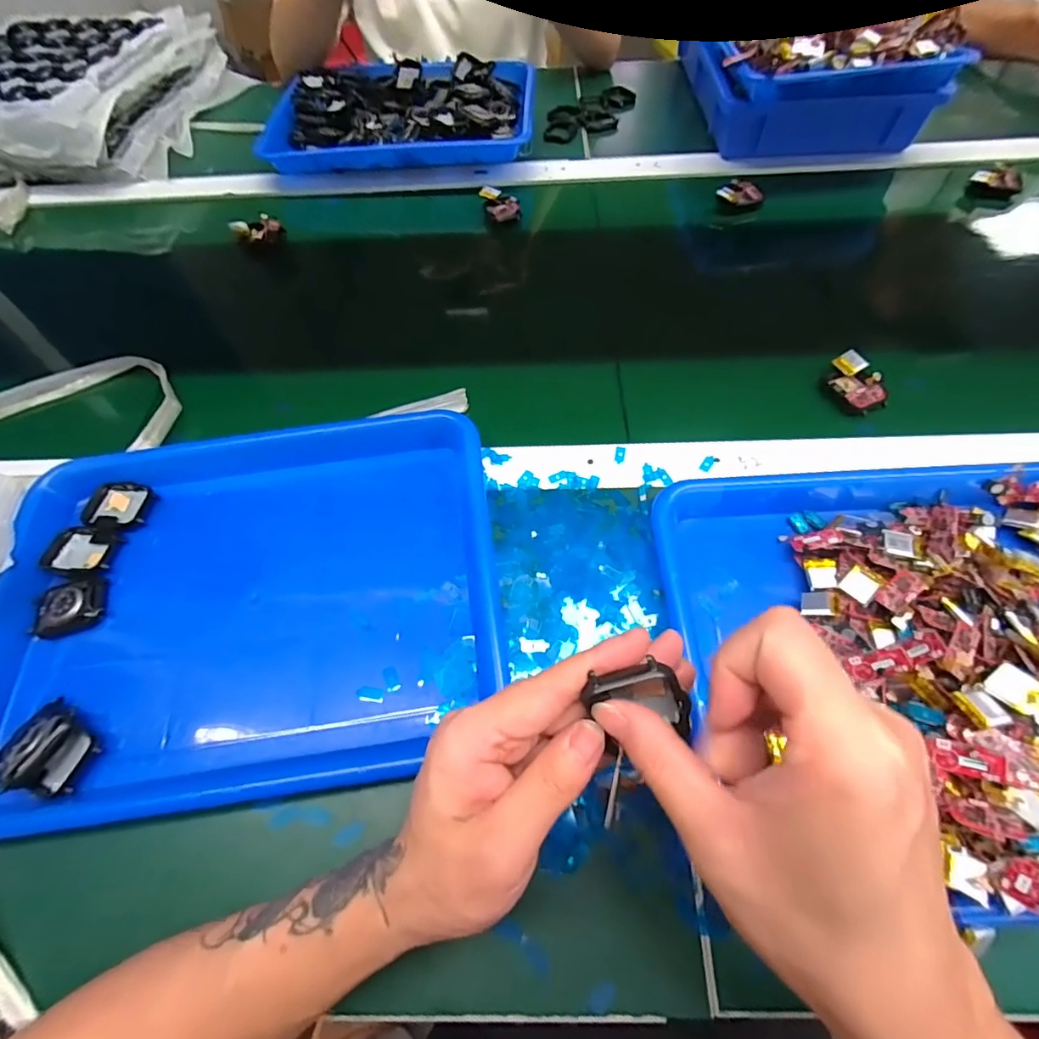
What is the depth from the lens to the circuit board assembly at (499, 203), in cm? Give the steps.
Opposite edges: (483, 205), (520, 205)
Real size across the line of sight ≈ 4.2 cm
Apparent size = 520 − 483 = 37 px
Focal length ≈ 500 px
Distance from the camera = focal length × real size ÷ apparent size = 500 × 4.2 ÷ 37 = 56.8 cm
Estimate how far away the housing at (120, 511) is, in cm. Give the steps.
Opposite edges: (83, 509), (149, 508)
Real size across the line of sight ≈ 5.0 cm
Apparent size = √((149 − 83)² + (509 − 508)²) = 66 px
Distance from the camera = focal length × real size ÷ apparent size = 500 × 5.0 ÷ 66 = 37.9 cm
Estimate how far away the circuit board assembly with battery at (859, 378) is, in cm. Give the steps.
Opposite edges: (833, 358), (882, 408)
Real size across the line of sight ≈ 5.8 cm
Apparent size = √((882 − 833)² + (408 − 358)²) = 70 px
Distance from the camera = focal length × real size ÷ apparent size = 500 × 5.8 ÷ 70 = 41.4 cm
